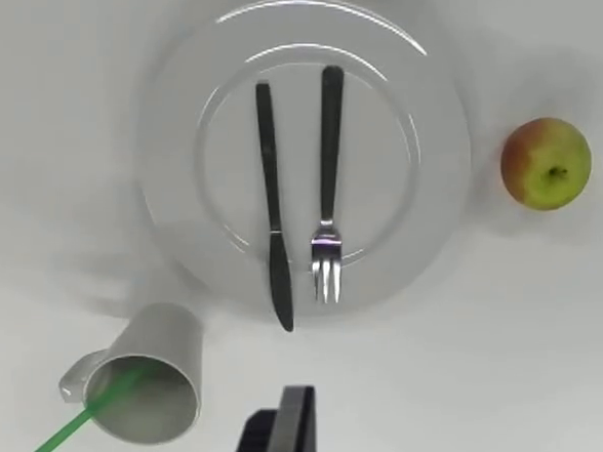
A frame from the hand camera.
If the image is cropped to the columns between its right edge and the apple located at x=546, y=164's center, is the green straw located at x=131, y=376's center inside the crop? Answer: No.
Suppose the apple located at x=546, y=164 and the knife located at x=281, y=284 trade spots. Would the apple located at x=546, y=164 then be the one farther right in the image? Answer: No.
If you trim the photo inward from its right edge, which gets cut off first, the green straw located at x=131, y=376 or the knife located at x=281, y=284? Answer: The knife.
